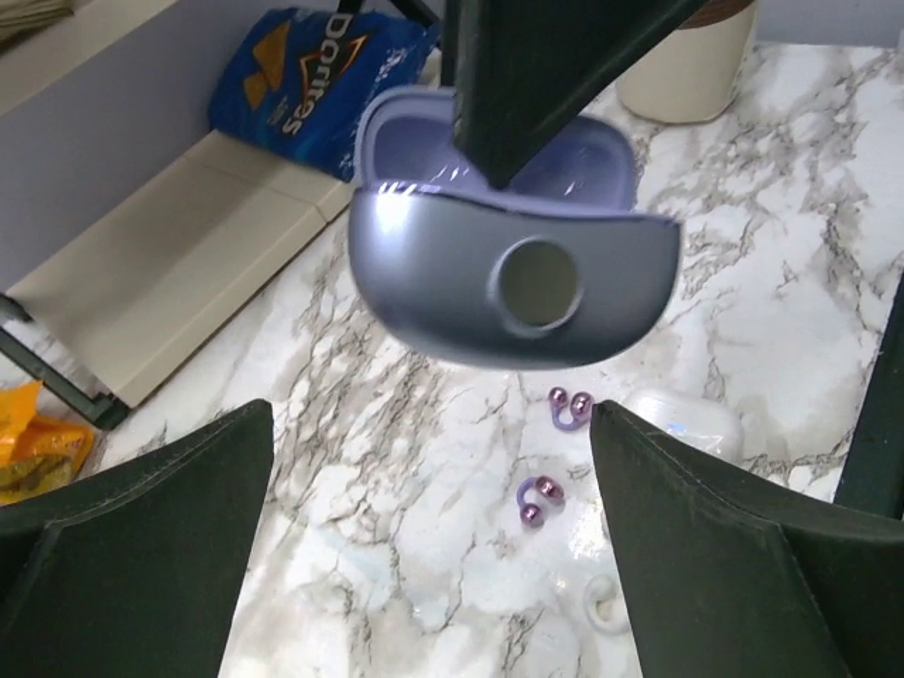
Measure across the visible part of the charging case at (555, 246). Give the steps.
True size ≈ 5.9 cm
Opposite edges: (353, 205), (677, 271)
Apparent size = √((677 - 353)² + (271 - 205)²) = 331 px
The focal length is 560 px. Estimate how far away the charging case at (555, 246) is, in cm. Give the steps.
Distance from the camera = focal length × true size / apparent size = 560 × 5.9 / 331 = 10.0 cm
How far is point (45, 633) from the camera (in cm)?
6.4
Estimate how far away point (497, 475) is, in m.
0.338
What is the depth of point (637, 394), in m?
0.326
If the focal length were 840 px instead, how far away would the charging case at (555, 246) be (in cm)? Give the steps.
Distance from the camera = focal length × true size / apparent size = 840 × 5.9 / 331 = 15.0 cm
